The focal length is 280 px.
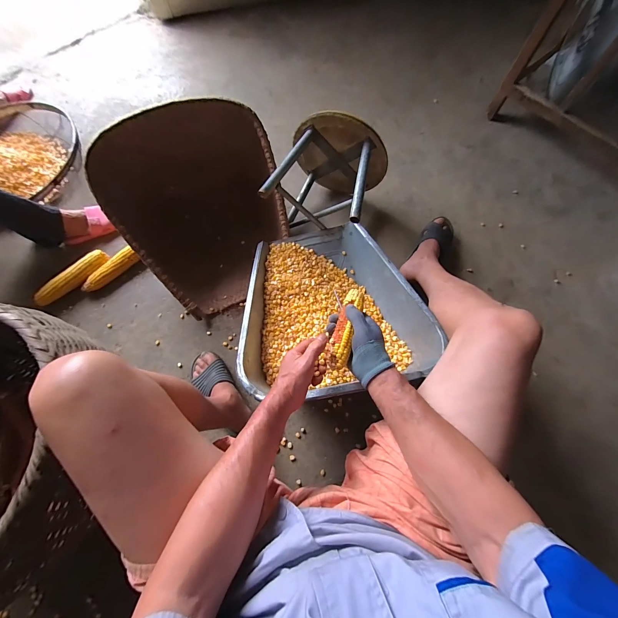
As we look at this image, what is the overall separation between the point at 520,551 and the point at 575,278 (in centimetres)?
97.0

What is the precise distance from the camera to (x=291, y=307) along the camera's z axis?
0.749 metres

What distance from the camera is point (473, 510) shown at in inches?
11.94

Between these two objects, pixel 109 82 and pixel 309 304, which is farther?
pixel 109 82

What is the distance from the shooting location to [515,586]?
0.243m

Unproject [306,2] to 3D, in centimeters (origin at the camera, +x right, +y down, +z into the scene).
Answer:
(-1.2, -152.0, 138.4)

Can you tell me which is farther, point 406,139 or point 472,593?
point 406,139

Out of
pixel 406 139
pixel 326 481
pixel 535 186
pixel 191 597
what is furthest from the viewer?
pixel 406 139

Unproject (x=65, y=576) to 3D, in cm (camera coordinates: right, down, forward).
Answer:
(-59.8, 65.6, 68.4)

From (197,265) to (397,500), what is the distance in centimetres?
81.6

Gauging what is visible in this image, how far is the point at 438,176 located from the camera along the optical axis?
1060 mm

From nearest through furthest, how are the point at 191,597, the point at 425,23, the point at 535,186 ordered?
the point at 191,597, the point at 535,186, the point at 425,23

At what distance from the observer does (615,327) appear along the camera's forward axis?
0.838 m

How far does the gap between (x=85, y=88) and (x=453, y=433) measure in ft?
5.851

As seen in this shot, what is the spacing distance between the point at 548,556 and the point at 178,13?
2.143 m

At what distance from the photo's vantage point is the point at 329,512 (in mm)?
367

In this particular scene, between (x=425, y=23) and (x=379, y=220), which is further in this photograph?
(x=425, y=23)

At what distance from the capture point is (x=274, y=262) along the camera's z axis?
80.4 cm

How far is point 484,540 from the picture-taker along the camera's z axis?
29.2 centimetres

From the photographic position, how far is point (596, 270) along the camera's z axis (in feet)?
2.947

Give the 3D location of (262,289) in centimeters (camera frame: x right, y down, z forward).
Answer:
(-12.8, -5.5, 76.8)

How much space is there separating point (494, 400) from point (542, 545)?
170 mm

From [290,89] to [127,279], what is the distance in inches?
40.15
